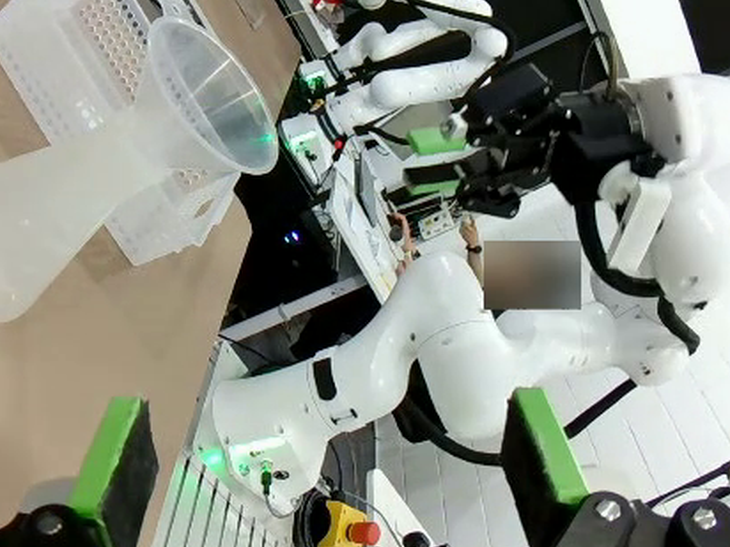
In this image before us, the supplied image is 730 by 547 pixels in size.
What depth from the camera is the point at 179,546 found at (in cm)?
67.7

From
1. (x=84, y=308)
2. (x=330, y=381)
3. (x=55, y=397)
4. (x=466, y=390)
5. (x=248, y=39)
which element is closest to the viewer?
(x=55, y=397)

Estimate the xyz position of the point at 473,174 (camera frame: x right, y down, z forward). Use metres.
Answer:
(0.083, -0.075, 0.479)

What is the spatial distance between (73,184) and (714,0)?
16.287 ft

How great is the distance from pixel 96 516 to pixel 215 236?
704 millimetres

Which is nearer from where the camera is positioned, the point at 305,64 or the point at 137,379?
the point at 137,379

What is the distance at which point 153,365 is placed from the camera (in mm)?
545

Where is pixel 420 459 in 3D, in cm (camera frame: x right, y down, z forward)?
(29.0, 95.5, 319.8)

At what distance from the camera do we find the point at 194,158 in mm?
324

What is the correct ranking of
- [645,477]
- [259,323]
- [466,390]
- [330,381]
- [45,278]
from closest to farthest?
[45,278]
[466,390]
[330,381]
[259,323]
[645,477]

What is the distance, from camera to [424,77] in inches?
71.31

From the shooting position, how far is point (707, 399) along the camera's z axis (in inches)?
101.13

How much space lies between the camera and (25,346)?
40.4 cm

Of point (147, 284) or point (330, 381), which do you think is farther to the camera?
point (330, 381)

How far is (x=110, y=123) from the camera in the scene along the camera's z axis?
328 millimetres

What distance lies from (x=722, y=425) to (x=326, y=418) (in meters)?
2.303

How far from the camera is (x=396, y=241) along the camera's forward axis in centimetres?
240.7

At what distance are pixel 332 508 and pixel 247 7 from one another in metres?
1.700

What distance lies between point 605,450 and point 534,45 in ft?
9.505

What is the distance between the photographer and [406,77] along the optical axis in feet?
5.905

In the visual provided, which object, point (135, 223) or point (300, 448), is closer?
point (135, 223)

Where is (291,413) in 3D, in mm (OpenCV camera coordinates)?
(-93, 181, 812)

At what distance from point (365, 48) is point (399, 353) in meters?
1.976
